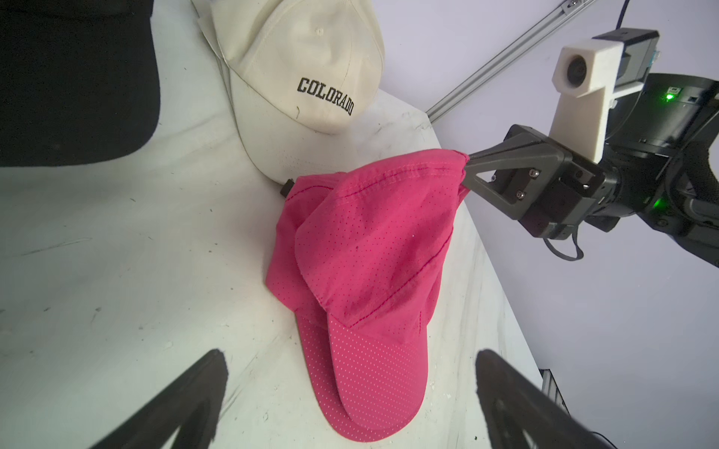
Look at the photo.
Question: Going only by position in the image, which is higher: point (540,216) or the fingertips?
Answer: point (540,216)

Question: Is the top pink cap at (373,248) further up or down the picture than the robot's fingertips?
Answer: up

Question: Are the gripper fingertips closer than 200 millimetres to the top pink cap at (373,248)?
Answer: yep

